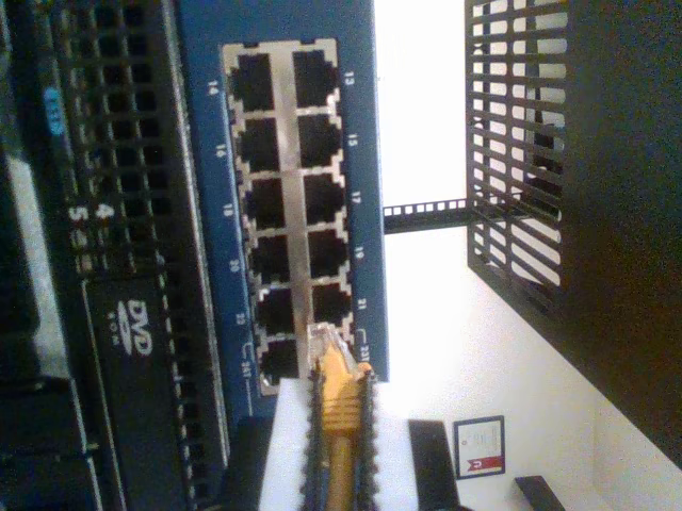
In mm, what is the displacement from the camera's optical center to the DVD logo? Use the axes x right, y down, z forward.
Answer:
(-49, 15, 148)
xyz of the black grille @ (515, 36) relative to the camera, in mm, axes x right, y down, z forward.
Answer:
(114, -148, 446)
